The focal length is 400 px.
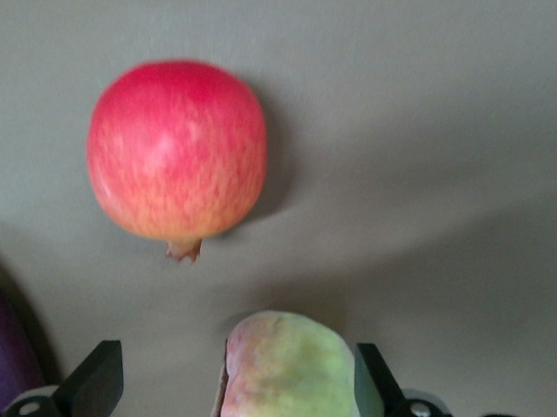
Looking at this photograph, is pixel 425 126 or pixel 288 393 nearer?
pixel 288 393

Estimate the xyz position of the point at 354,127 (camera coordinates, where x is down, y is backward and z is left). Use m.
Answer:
(-0.040, -0.198, -0.038)

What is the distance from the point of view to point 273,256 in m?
0.217

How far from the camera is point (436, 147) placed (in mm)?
195

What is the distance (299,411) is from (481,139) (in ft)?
0.487

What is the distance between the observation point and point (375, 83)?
0.193 metres

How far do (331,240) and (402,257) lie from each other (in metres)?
0.038

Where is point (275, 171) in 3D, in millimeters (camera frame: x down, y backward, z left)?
(-19, -208, 2)

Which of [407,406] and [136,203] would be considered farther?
[136,203]

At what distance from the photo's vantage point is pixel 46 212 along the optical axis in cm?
22.9

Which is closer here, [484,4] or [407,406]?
[407,406]

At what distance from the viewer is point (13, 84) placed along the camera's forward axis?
0.706 ft

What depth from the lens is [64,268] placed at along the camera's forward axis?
235mm

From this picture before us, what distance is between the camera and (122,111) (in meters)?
0.138

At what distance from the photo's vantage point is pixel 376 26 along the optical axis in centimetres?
18.8

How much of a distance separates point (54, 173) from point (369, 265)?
0.184m

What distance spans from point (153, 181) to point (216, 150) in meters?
0.025
